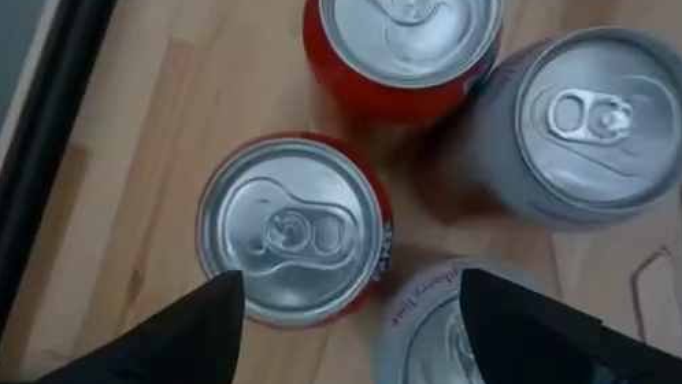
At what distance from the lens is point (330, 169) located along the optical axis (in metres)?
0.128

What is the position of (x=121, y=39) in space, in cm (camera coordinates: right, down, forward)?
(-12.8, -8.9, 25.2)

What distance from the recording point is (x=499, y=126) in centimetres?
13.7

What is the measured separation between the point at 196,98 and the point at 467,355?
199 mm

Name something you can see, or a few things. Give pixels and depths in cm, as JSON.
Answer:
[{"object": "red can", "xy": [296, 228], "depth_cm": 12.7}, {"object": "silver-grey can", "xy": [456, 361], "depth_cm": 12.6}]

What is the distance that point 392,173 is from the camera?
251 mm

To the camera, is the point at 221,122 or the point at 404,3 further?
the point at 221,122

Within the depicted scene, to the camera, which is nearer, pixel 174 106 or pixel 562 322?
pixel 562 322

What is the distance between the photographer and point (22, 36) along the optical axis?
1.105 m

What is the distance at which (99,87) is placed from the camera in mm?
249

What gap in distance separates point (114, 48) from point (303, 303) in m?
0.209

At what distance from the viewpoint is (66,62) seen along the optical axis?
0.234m

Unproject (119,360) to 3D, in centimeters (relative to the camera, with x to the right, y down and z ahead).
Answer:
(-3.2, 2.4, 6.0)

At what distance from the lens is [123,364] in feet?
0.193

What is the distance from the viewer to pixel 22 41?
1.104 m

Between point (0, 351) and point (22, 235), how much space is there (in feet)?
0.234

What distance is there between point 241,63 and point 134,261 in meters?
0.128

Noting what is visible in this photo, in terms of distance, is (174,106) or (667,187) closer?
(667,187)
